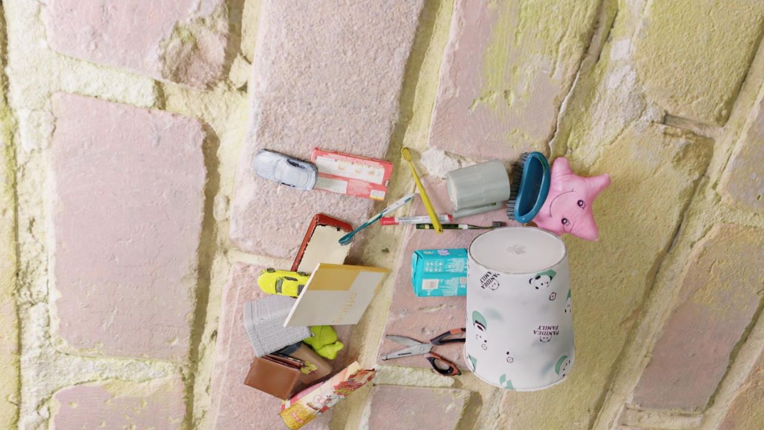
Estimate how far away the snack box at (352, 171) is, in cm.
103.2
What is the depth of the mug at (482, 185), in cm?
107.2
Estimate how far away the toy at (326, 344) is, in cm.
115.7
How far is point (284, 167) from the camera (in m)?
0.973
